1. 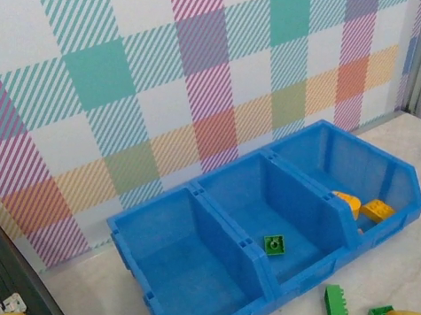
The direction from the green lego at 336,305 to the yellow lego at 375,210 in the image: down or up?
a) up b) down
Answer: a) up
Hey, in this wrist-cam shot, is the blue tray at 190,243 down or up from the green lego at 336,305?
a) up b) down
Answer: a) up
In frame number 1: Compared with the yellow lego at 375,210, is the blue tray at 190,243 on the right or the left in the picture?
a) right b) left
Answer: b) left
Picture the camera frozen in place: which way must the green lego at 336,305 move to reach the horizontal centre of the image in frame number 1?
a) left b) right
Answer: a) left
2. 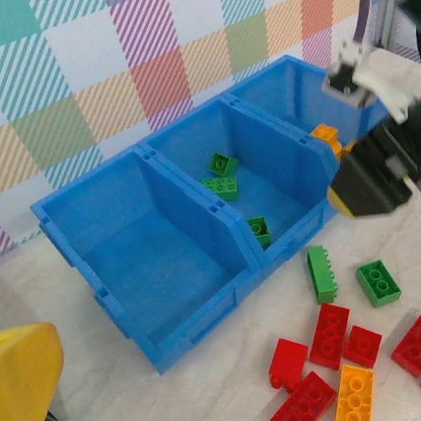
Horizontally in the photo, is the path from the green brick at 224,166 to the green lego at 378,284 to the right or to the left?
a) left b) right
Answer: b) right
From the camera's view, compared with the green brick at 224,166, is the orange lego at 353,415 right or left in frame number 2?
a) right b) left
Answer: a) right
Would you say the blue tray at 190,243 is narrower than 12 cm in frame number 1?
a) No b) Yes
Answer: a) No
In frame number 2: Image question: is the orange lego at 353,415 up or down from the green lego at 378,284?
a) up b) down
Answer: b) down
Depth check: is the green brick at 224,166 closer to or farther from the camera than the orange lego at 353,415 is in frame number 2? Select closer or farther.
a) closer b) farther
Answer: b) farther
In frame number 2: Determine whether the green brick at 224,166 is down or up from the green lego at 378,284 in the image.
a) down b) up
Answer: b) up
